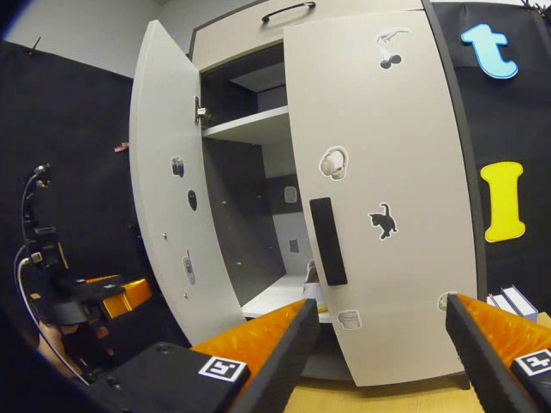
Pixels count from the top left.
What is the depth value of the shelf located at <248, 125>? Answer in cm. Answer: 56.3 cm
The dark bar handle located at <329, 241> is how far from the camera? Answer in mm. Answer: 405 mm
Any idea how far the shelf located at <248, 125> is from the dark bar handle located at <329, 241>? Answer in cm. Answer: 32.7 cm
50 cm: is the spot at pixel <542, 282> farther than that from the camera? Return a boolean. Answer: true
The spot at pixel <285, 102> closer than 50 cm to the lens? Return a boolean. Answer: false
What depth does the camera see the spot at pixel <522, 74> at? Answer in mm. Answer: 591 mm
